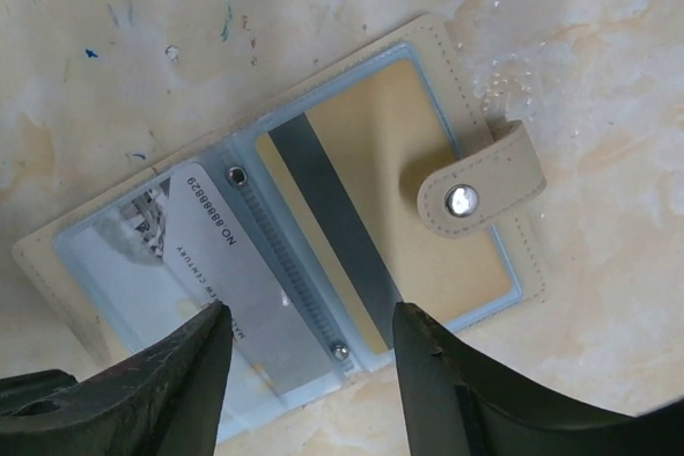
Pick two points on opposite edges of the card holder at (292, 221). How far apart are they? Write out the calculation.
Real size ~ 16.9 cm
Opposite edges: (100, 364), (524, 131)
Size in the image = sqrt((524 - 100)**2 + (364 - 131)**2) = 484 px
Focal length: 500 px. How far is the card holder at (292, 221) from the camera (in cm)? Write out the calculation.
Distance = focal length * real size / size in the image = 500 * 16.9 / 484 = 17.5 cm
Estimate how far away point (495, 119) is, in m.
0.162
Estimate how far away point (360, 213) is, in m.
0.163
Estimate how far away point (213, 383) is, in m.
0.123
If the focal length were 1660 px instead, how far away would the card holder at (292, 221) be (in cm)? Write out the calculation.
Distance = focal length * real size / size in the image = 1660 * 16.9 / 484 = 58.0 cm
